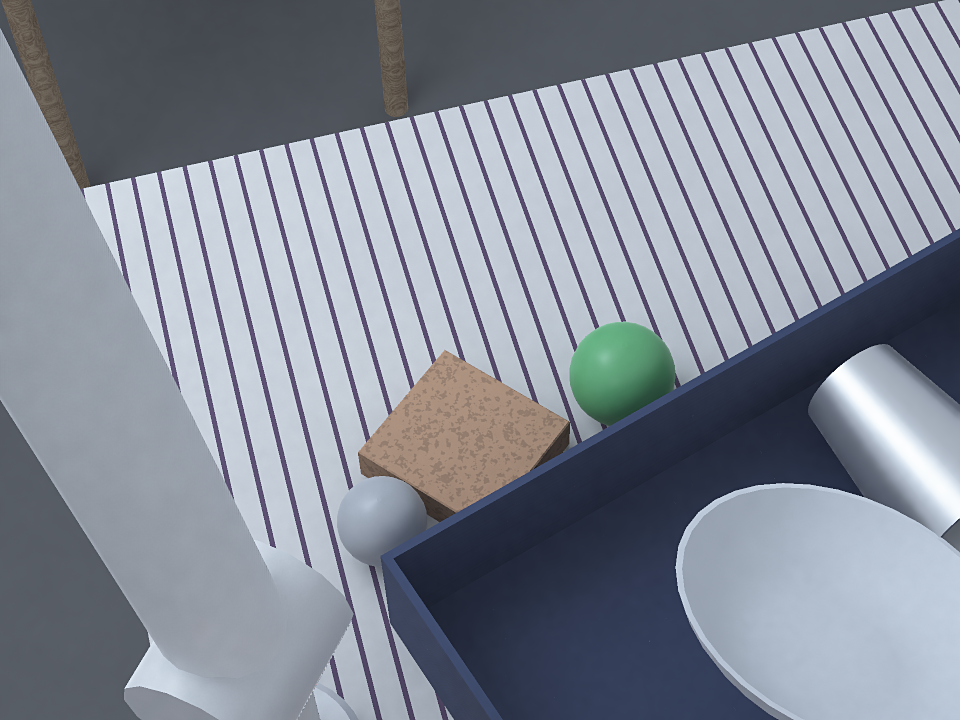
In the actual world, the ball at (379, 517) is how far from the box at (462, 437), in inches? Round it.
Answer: 3
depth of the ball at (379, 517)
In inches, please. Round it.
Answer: 35
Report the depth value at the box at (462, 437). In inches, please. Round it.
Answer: 37
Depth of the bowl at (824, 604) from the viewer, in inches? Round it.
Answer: 33
